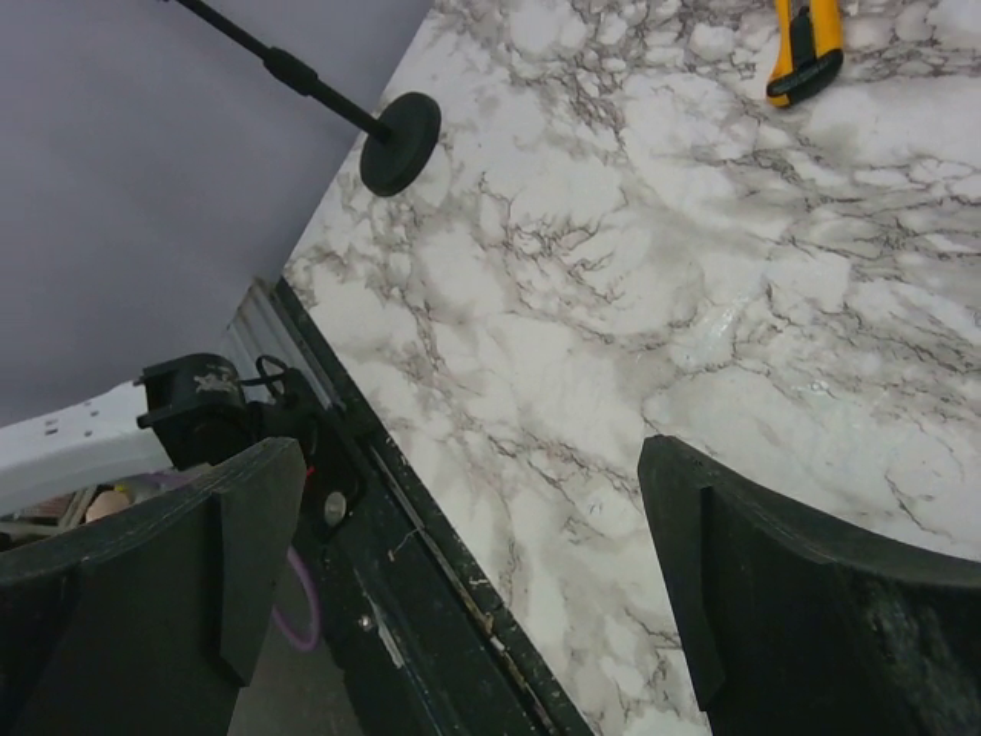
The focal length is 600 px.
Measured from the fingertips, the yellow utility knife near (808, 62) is 31 centimetres away.
